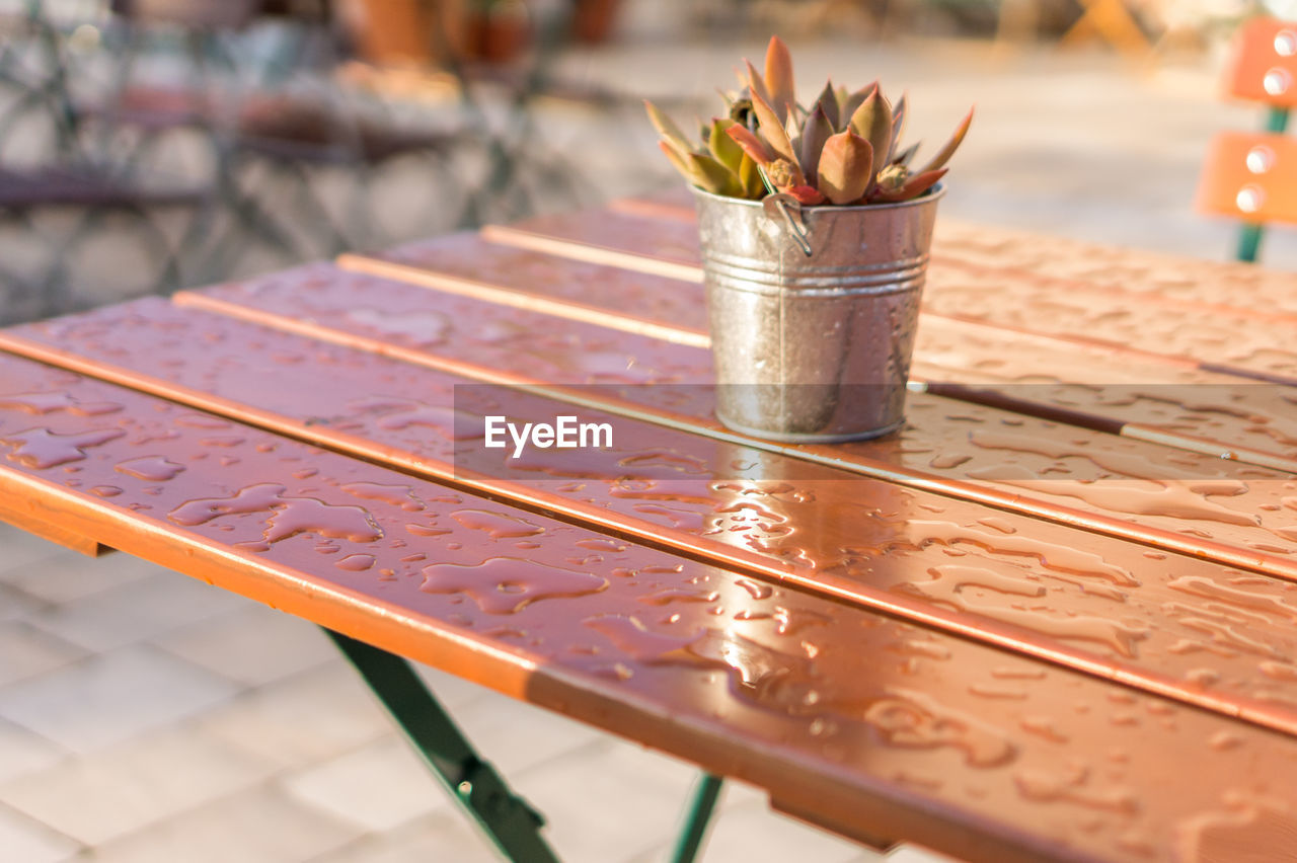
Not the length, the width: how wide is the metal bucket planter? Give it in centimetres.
9.9
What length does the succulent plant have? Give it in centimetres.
12.3
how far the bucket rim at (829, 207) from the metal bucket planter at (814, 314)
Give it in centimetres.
4.9
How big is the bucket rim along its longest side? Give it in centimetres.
10.5
